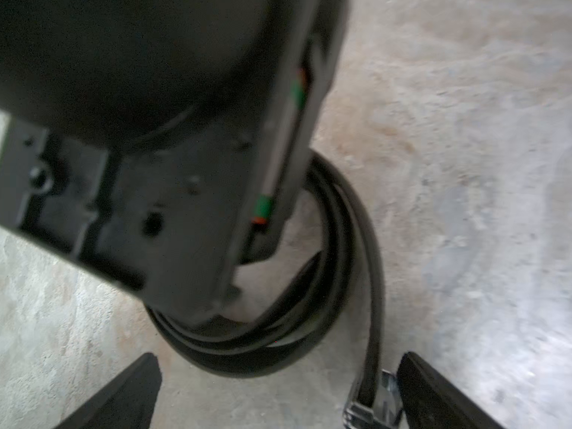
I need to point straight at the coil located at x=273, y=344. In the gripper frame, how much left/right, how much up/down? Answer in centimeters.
left: 0.4cm / down: 2.5cm
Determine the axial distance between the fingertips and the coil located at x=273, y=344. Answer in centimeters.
2.6cm
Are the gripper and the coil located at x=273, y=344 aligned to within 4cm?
yep
